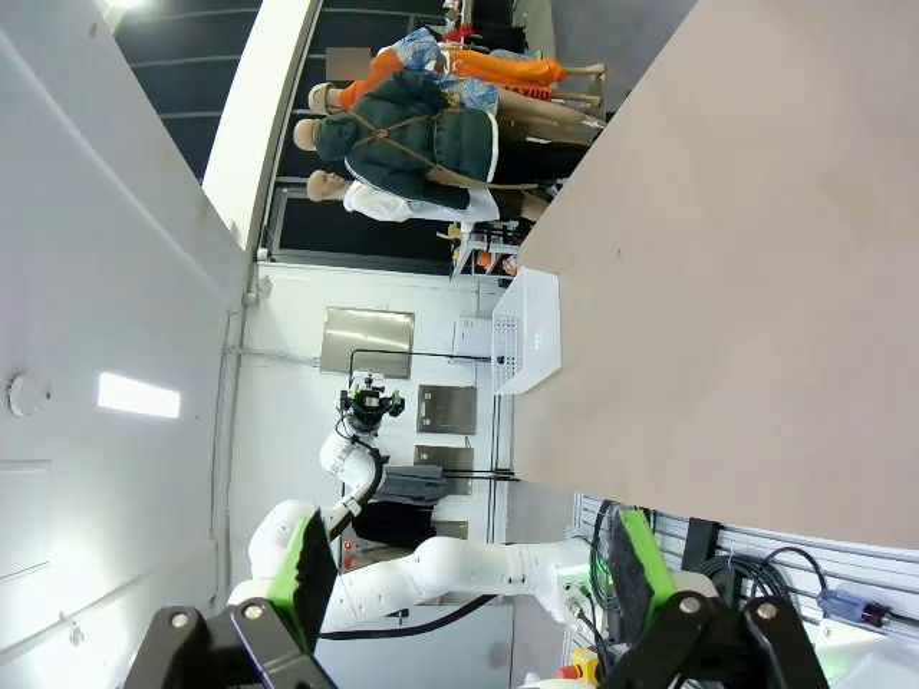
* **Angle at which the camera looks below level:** 8°
